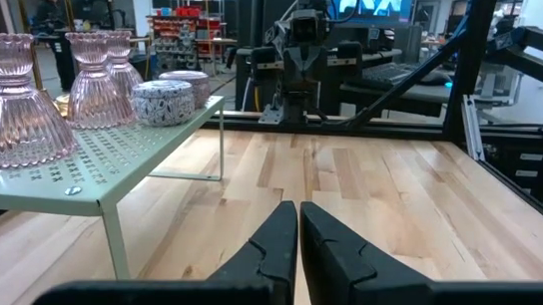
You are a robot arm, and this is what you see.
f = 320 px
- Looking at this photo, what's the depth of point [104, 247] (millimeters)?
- 344 millimeters
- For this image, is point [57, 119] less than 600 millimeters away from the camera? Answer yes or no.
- yes
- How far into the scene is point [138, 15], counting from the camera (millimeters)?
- 3205 millimeters
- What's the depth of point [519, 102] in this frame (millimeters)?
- 2295 millimeters
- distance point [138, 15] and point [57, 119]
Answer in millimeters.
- 3432 millimeters
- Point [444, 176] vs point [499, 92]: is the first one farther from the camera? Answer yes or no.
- no
